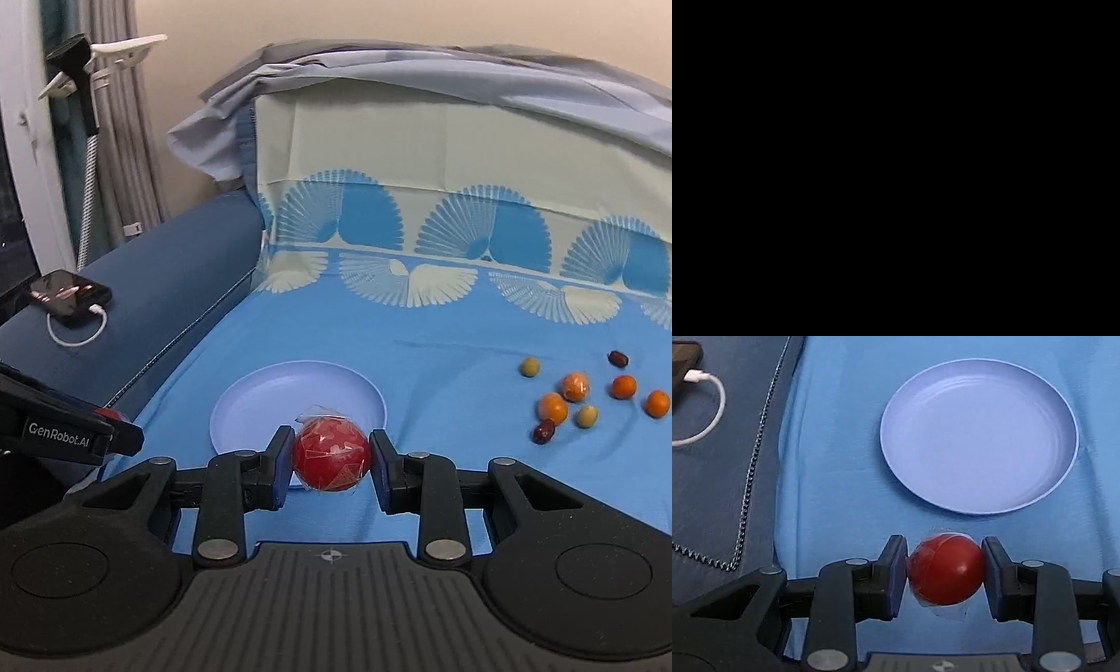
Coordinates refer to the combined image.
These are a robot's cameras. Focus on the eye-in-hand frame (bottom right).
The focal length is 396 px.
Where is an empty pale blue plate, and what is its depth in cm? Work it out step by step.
Location: (980, 435)
Edge pixels: (879, 436), (1079, 436)
Size in the image = 1079 - 879 = 200 px
Actual size ≈ 20.0 cm
Depth = focal length × actual size / size in the image = 396 × 20.0 / 200 = 39.6 cm
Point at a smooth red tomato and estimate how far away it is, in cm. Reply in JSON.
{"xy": [946, 575], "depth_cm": 12.7}
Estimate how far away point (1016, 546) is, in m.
0.340
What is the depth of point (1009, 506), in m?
0.359
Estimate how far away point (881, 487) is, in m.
0.380
